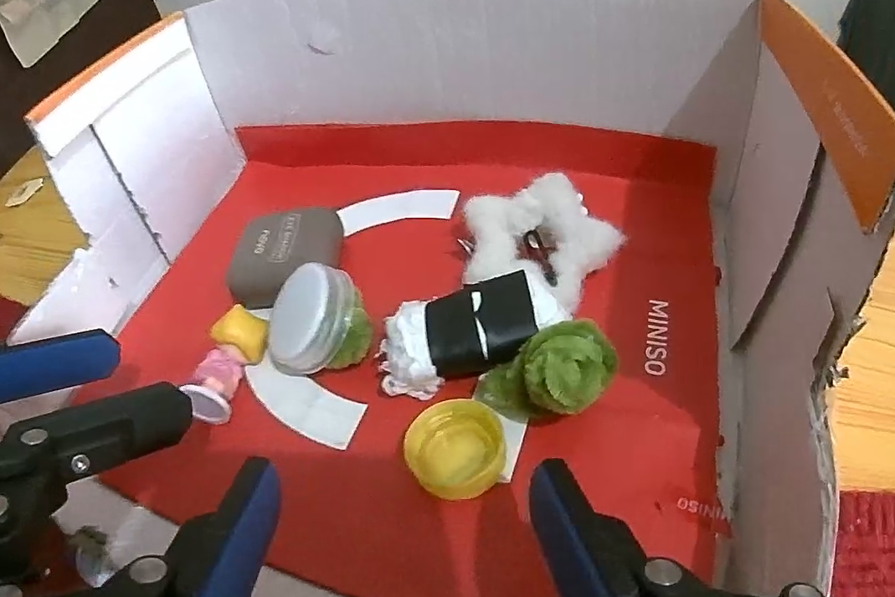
What does the yellow cap measure across? I need it in millimeters.
Around 31 mm
the cardboard box or the yellow cap nearer to camera
The yellow cap
How far apart are the pale lid seen at (310, 318) and the yellow cap seen at (456, 450) in real space, point to point? I need it in millimeters.
Around 66 mm
